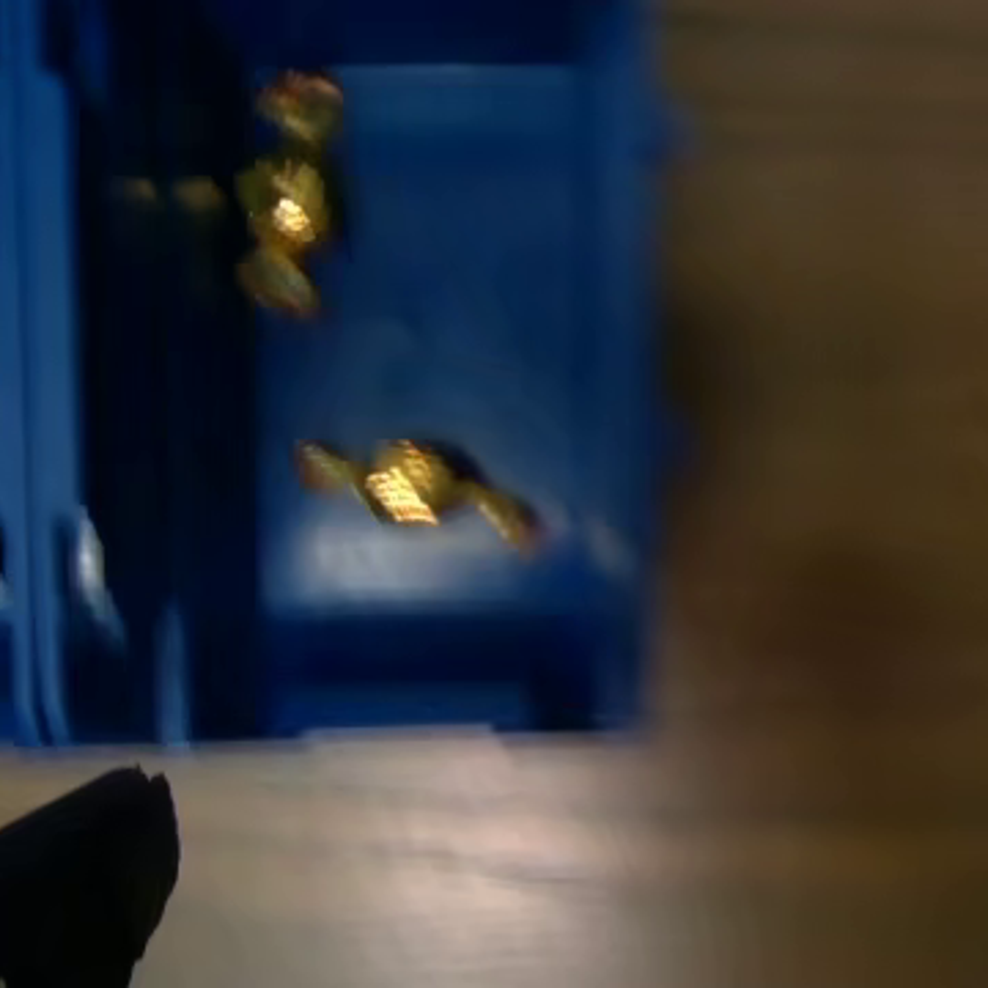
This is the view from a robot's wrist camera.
Should the gripper head right in the camera's view if it wants to get sideways closer to the gold-wrapped candy at (421, 481)? no
In an unaltered print of this photo, which half, right or left, should you tell a friend to check for the part of the blue tray at (316, 618)? left
